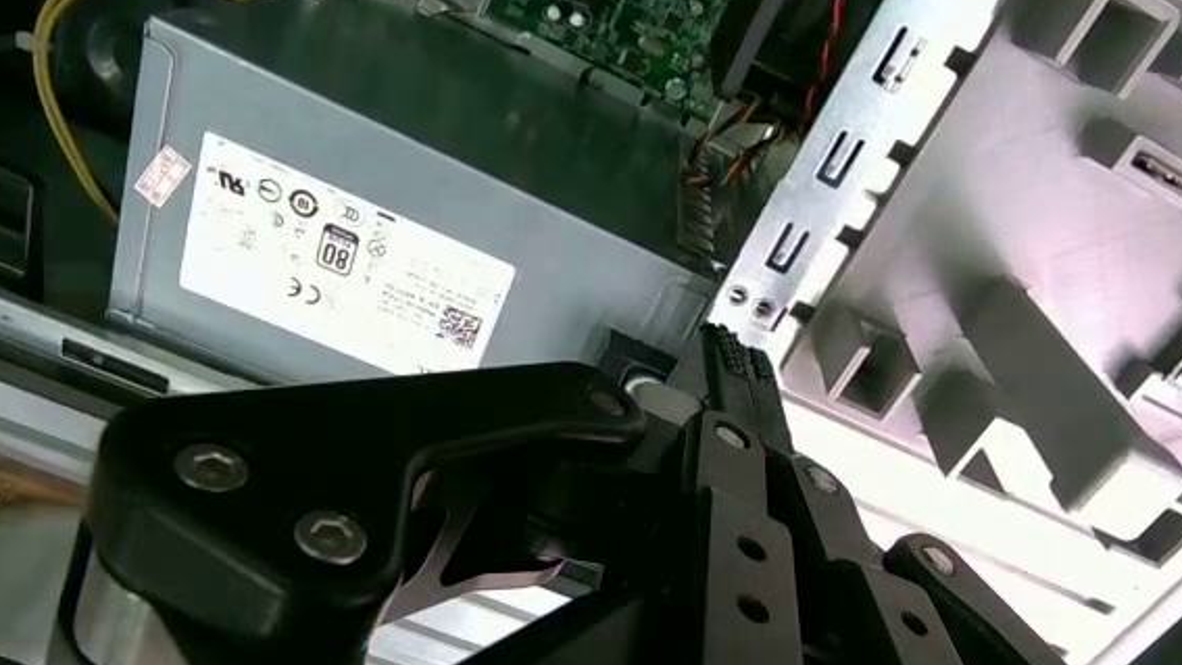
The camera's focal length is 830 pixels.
Prompt: Determine the length of the label @ (297, 253). Use cm. Answer in a sentence.
Response: The actual length of the label @ (297, 253) is close to 7.7 cm.

